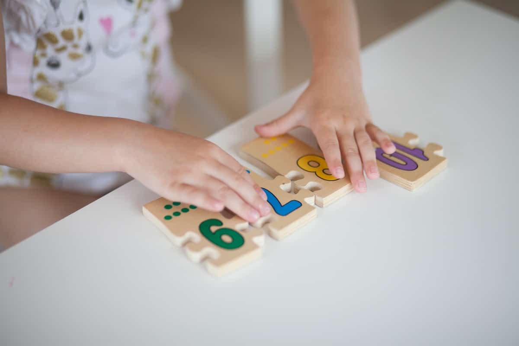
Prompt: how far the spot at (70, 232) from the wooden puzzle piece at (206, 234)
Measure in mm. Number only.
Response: 99

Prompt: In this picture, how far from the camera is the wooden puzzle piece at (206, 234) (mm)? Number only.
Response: 529

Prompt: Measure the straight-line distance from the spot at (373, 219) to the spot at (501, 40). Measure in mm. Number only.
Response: 323

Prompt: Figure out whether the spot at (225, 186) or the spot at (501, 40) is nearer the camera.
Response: spot at (225, 186)

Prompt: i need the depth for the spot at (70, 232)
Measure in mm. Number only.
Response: 543

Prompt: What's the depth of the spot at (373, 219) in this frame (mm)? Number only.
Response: 556

